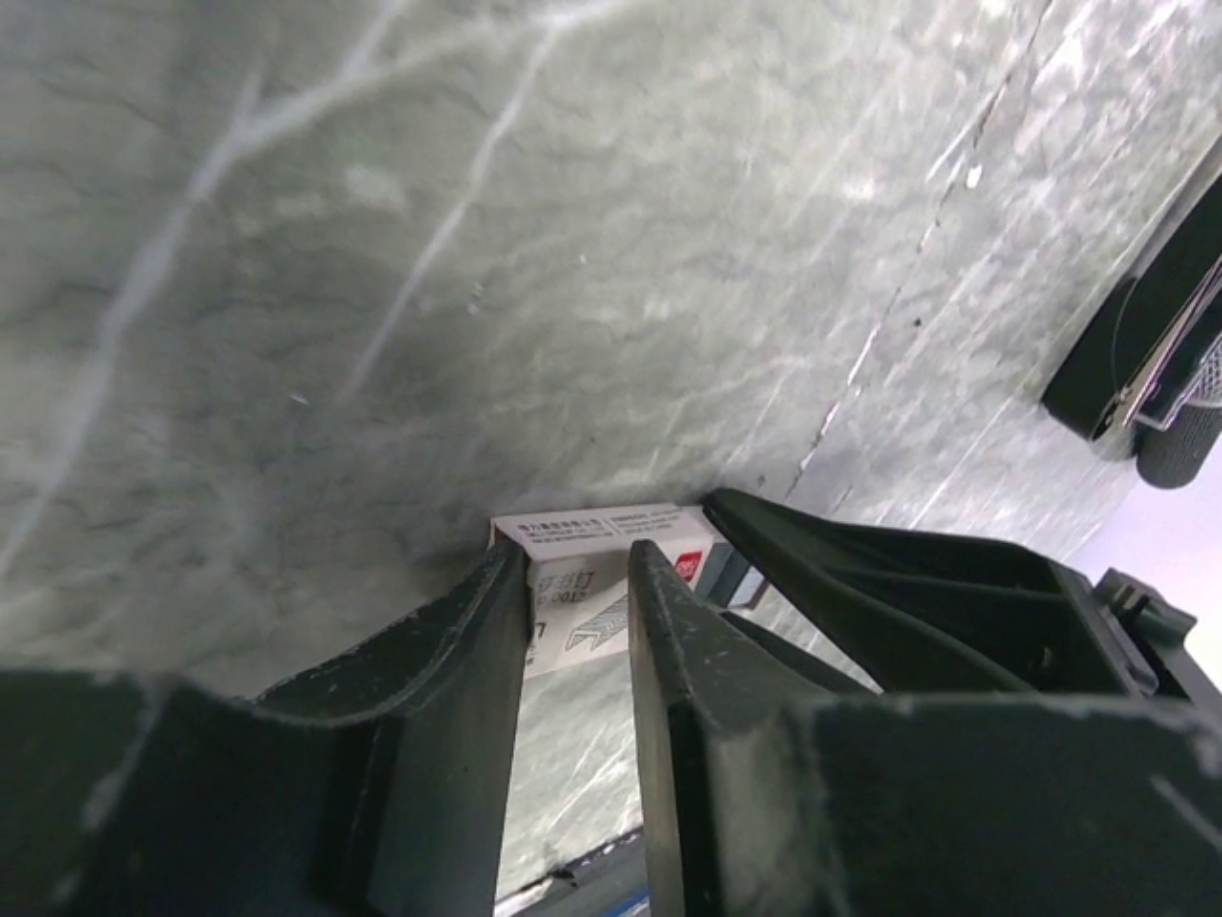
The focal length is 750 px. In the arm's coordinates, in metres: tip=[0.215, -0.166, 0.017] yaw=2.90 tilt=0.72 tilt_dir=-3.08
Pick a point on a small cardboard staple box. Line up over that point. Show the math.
Small cardboard staple box: pixel (575, 549)
Spot straight below the gripper: (578, 552)
Error right in the picture ≈ -0.002 m
Error up in the picture ≈ 0.005 m
Picture right, in the arm's axes = (cos(yaw), sin(yaw)) = (cos(2.90), sin(2.90)) = (-0.971, 0.239)
Picture up, in the arm's axes = (-sin(yaw), cos(yaw)) = (-0.239, -0.971)
Move = error right × picture right + error up × picture up = -0.002 × (-0.971, 0.239) + 0.005 × (-0.239, -0.971) = (0.001, -0.005) m
Goal = tip + move = (0.215, -0.166) + (0.001, -0.005) = (0.216, -0.171) m
Distance to move = √(0.001² + (-0.005)²) = 0.005 m
Lined up before the move (within 0.02 m)? 0.005 < 0.02, so yes
